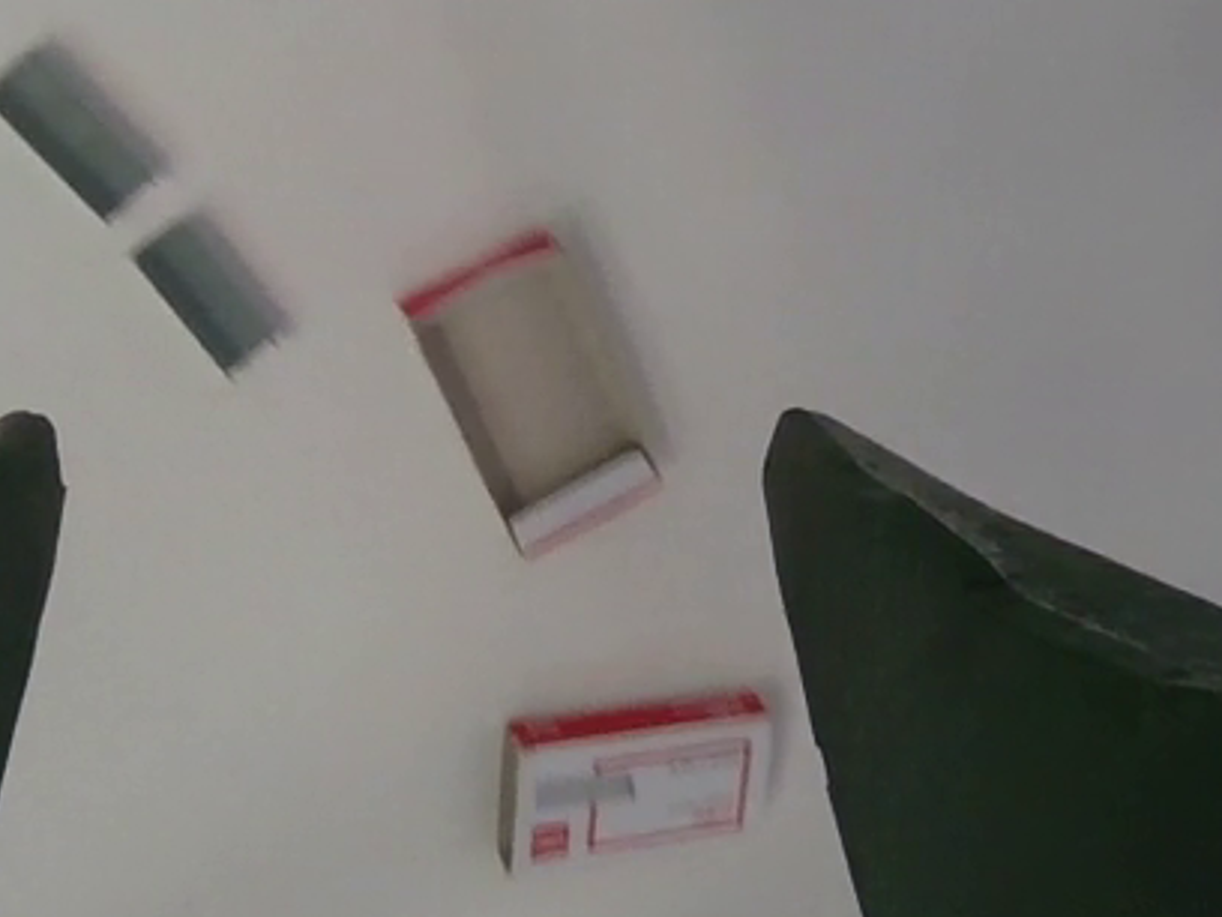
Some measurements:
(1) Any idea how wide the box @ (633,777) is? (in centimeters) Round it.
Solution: About 4 cm.
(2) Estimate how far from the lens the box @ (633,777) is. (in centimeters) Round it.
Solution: About 32 cm.
